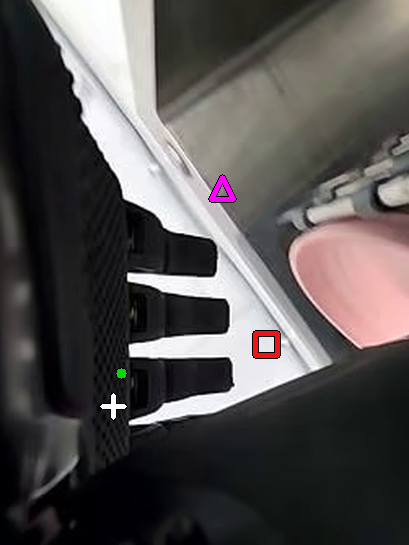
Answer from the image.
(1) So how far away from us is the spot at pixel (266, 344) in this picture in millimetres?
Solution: It's about 508 mm away.
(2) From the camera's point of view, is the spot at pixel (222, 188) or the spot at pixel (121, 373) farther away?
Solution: Farther: the spot at pixel (222, 188)
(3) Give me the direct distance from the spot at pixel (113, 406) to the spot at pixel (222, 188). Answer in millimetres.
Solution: My estimate is 273 mm.
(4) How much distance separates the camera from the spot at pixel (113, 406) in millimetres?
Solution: That's 73 mm.
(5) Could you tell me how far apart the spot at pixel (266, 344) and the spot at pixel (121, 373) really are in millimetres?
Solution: Just about 442 mm.
